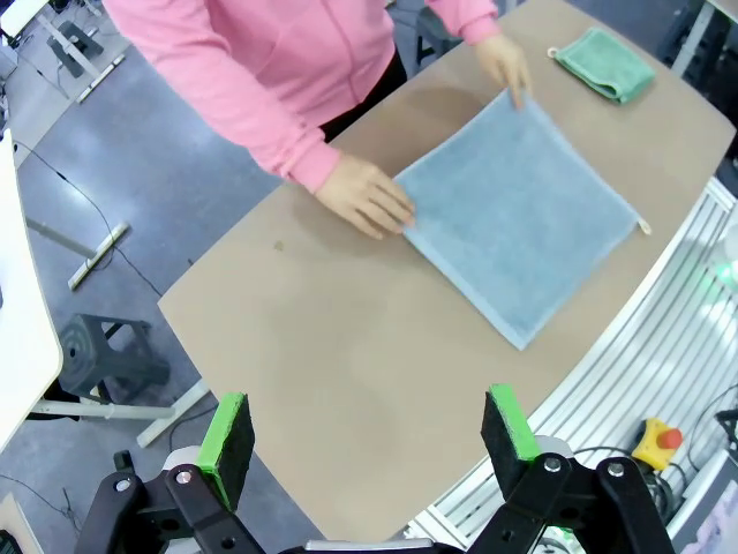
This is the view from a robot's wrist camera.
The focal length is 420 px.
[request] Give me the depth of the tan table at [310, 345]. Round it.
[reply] 0.7 meters.
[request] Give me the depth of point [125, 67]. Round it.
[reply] 2.4 meters.
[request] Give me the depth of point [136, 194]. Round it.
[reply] 2.0 meters.
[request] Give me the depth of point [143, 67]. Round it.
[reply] 2.4 meters.
